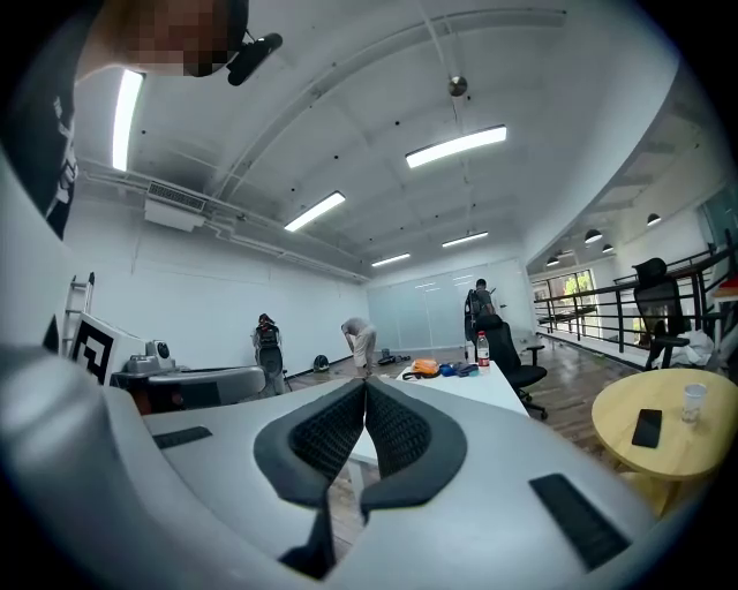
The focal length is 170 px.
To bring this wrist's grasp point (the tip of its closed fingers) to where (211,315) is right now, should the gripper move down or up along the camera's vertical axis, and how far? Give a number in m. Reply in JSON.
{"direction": "down", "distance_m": 0.382}

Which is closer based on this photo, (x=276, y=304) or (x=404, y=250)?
(x=276, y=304)

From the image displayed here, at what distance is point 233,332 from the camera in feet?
9.772

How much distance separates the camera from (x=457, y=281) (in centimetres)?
535.5

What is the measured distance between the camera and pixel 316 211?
2.569 meters

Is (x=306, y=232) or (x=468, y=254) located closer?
(x=306, y=232)

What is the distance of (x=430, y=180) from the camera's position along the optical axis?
3268 millimetres

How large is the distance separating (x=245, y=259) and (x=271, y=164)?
211.1 cm

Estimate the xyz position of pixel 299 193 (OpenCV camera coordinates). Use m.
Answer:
(-1.381, -2.054, 3.206)

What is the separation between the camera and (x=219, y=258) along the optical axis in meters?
2.949

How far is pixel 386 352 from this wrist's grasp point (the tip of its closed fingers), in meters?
5.192

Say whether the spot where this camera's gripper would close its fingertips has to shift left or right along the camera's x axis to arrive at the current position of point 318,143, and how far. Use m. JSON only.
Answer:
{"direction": "left", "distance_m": 0.730}

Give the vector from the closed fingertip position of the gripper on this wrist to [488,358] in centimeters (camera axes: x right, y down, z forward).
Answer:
(68.6, 31.8, 71.7)

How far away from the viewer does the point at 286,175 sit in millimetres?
2691

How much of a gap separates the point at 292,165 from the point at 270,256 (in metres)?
2.275

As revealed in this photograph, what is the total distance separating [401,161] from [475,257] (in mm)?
3962

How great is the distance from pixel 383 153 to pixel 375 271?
479.7 cm

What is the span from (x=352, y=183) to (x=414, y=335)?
4931 mm

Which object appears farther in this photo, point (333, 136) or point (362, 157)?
point (362, 157)

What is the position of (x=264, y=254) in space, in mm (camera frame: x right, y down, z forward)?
(-2465, -930, 3861)

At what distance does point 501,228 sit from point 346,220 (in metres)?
4.935

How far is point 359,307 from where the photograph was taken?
6.683 metres

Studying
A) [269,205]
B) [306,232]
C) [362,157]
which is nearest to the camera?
[362,157]

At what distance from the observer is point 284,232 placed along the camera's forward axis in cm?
394.3

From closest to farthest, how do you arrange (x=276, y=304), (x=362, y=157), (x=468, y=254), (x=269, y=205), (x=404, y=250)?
(x=362, y=157) → (x=269, y=205) → (x=276, y=304) → (x=468, y=254) → (x=404, y=250)

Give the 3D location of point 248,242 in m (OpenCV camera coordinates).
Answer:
(-2.441, -1.035, 3.168)

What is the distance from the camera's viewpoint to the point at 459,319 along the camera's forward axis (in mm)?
5127
